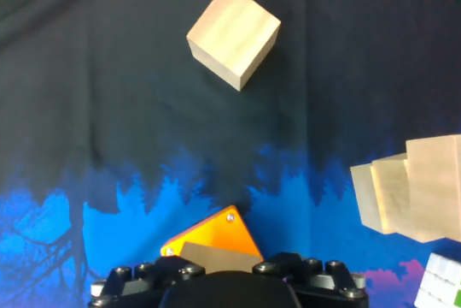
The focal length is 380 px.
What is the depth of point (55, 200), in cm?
38.6
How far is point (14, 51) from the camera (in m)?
0.392
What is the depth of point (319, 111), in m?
0.393
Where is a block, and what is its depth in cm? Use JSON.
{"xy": [458, 162], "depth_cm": 21.3}
